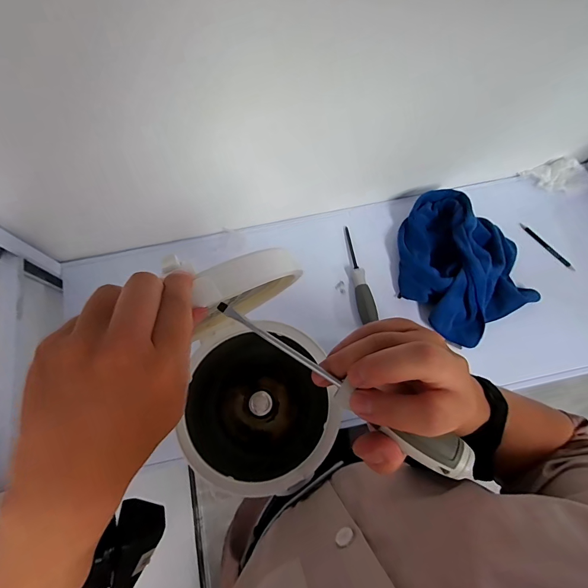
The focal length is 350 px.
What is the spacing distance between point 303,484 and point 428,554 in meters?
0.185

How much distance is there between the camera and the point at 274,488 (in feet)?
1.303

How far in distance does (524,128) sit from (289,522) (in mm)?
825

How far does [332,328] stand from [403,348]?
1.509ft

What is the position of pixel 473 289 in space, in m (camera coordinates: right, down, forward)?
(0.310, -0.008, 0.604)

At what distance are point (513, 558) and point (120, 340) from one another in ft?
0.894

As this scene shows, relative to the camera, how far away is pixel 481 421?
1.042 feet

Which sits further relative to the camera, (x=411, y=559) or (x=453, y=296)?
(x=453, y=296)

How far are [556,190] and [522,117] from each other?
167mm

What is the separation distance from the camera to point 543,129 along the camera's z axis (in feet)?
2.308

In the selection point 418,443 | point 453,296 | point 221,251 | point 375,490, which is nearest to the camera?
point 418,443

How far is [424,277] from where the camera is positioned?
0.624 metres

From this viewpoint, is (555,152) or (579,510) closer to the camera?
(579,510)

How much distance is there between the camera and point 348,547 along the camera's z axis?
270mm

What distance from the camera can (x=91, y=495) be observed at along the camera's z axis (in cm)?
18.8

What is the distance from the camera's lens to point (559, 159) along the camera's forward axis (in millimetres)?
729

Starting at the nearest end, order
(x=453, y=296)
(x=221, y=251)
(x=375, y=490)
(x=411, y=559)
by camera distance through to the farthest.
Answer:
(x=411, y=559) < (x=375, y=490) < (x=453, y=296) < (x=221, y=251)

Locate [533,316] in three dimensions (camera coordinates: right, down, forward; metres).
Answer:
(0.601, 0.056, 0.877)

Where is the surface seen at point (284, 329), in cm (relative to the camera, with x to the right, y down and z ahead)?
(-1.2, 4.7, 46.1)

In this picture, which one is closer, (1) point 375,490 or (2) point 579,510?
(2) point 579,510

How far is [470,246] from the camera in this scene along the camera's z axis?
60.2cm

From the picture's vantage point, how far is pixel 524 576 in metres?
0.212

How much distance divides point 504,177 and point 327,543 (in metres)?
0.799
